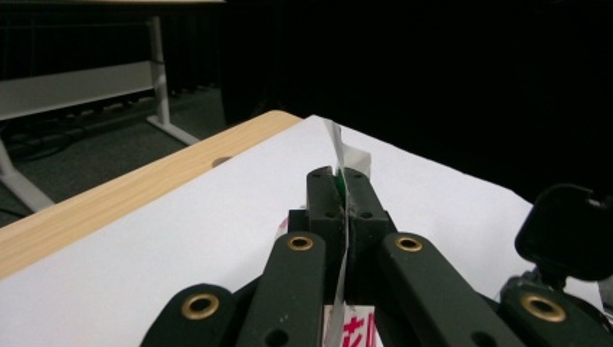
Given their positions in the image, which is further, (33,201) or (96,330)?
(33,201)

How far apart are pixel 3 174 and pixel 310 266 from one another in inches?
69.26

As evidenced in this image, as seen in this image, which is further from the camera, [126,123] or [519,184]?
[126,123]

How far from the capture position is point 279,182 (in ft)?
1.52

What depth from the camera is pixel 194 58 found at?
225.3 cm

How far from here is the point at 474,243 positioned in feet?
1.37

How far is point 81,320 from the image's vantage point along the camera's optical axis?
26.4cm

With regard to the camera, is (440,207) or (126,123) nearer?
(440,207)

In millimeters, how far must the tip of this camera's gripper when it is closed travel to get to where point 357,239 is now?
33

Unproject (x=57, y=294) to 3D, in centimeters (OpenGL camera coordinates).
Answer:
(-22.3, -10.8, -27.9)

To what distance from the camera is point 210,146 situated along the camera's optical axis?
1.804 ft

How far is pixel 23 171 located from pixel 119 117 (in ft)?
1.97

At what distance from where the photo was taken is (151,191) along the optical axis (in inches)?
17.09

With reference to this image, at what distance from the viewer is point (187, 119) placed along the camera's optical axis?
2009 millimetres

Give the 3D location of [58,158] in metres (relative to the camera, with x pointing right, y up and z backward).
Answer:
(-1.192, 0.073, -1.494)

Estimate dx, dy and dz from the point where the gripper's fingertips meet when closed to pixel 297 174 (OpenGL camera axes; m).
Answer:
(-0.024, 0.006, -0.374)

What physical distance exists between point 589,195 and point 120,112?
87.41 inches

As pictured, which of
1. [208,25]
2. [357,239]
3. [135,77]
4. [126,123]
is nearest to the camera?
[357,239]

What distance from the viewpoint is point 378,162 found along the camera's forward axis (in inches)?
21.67

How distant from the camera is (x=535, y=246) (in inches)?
10.45

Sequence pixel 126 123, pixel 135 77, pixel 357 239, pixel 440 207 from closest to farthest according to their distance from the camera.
pixel 357 239, pixel 440 207, pixel 135 77, pixel 126 123

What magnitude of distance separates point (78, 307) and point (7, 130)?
184.5 centimetres

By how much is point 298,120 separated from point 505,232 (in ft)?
1.42

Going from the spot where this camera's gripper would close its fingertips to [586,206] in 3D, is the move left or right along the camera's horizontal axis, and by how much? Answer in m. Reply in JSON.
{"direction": "right", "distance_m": 0.210}

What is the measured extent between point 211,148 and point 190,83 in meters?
2.00

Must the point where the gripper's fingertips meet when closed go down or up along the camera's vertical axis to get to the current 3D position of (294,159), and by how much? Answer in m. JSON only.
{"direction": "up", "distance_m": 0.030}

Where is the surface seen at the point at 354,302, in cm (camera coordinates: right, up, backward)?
(1.3, -3.4, -8.3)
